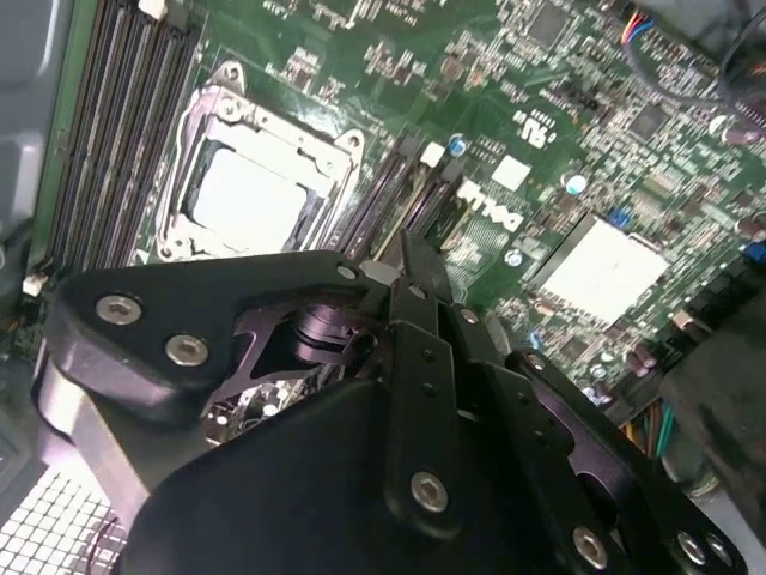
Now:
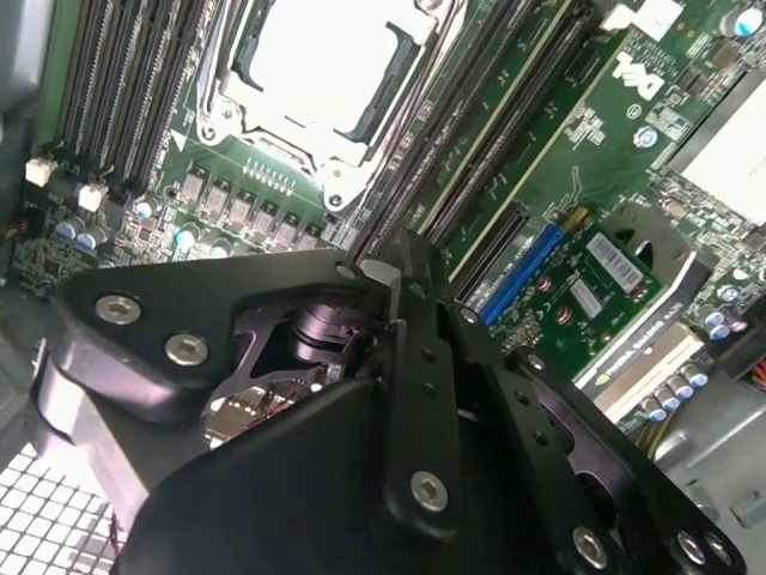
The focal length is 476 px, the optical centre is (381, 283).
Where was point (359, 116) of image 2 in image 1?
[282, 245]
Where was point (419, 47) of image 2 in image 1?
[324, 198]
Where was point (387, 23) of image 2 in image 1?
[296, 183]
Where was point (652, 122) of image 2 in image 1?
[518, 247]
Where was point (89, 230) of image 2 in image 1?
hidden
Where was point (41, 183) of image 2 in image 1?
[35, 294]
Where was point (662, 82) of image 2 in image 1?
[522, 218]
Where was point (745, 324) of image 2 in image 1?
[610, 397]
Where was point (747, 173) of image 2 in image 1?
[594, 288]
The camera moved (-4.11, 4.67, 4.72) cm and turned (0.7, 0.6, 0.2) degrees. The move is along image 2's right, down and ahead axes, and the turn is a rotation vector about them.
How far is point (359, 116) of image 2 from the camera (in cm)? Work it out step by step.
In image 1: (282, 245)
Lens distortion: small
Corrected for the turn = (282, 245) rotated by (-0.7, -0.6, -0.2) degrees = (277, 251)
Parallax in y = 251 - 116 = 135 px
Pixels from centre = 251 - 283 = -32 px
Depth = (focal length × move down - pixels from centre × move ahead) / parallax = (476 × 4.67 - (-32) × 4.72) / 135 = (2222.92 - (-151.04)) / 135 = 2373.96 / 135 = 17.6 cm
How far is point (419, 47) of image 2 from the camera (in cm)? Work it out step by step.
In image 1: (324, 198)
Lens distortion: small
Corrected for the turn = (324, 198) rotated by (-0.7, -0.6, -0.2) degrees = (319, 204)
Parallax in y = 204 - 47 = 157 px
Pixels from centre = 204 - 283 = -79 px
Depth = (focal length × move down - pixels from centre × move ahead) / parallax = (476 × 4.67 - (-79) × 4.72) / 157 = (2222.92 - (-372.88)) / 157 = 2595.8 / 157 = 16.5 cm
